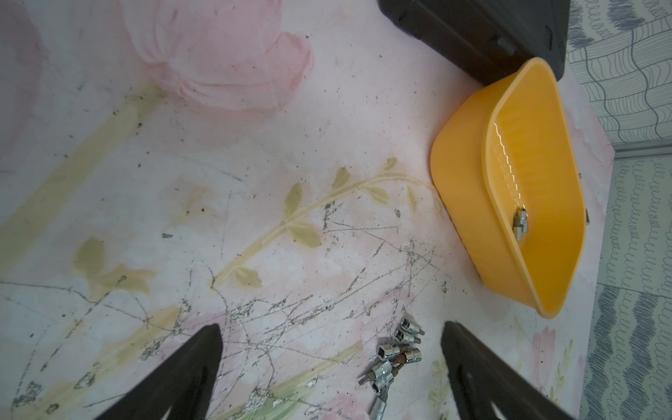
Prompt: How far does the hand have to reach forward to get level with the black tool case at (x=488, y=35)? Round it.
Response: 19 centimetres

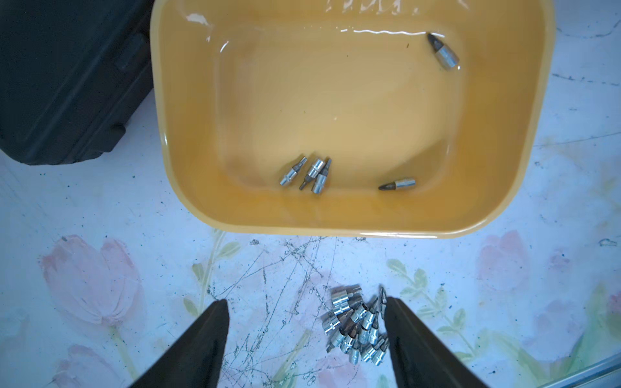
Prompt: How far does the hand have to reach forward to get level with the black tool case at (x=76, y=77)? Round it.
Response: 10 centimetres

